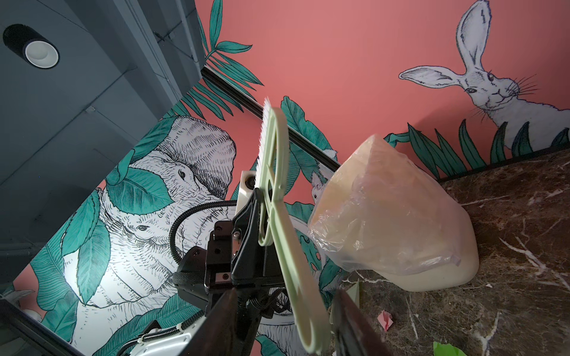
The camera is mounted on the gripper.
Point (430, 264) is farther from the camera than point (230, 238) by 4.2 in.
Point (163, 322) and point (230, 238) sit about 27.2 in from each other.
The depth of point (448, 306) is 14.4 in.
The estimated depth of point (163, 322) from the camera is 26.1 in.
Between point (209, 151) and point (380, 123), the nearer to the camera turns out to be point (380, 123).
A string stretched from point (448, 306) to point (278, 51) would measure 28.5 in.
The camera sees point (278, 51) at a depth of 24.9 in.
